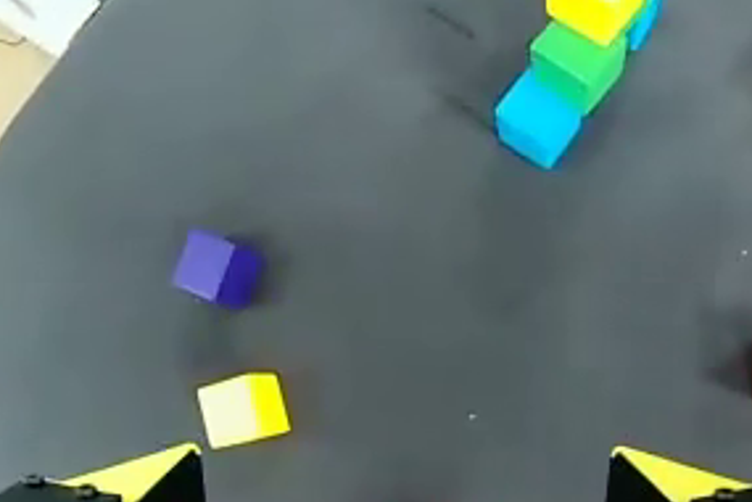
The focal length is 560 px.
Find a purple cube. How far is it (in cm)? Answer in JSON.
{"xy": [215, 268], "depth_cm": 26.3}
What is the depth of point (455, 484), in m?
0.24
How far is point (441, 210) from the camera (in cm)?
26.9
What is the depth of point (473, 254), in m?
0.26
